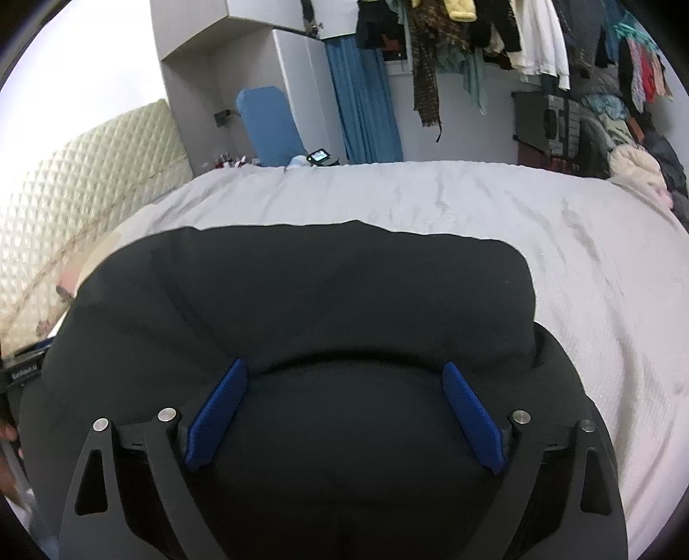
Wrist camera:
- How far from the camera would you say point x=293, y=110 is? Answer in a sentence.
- The depth of point x=293, y=110 is 114.3 cm.
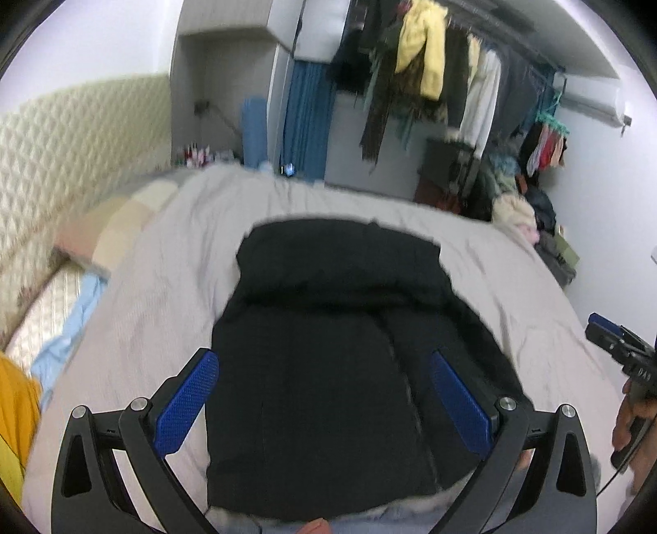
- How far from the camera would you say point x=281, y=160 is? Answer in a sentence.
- The depth of point x=281, y=160 is 216.7 cm.
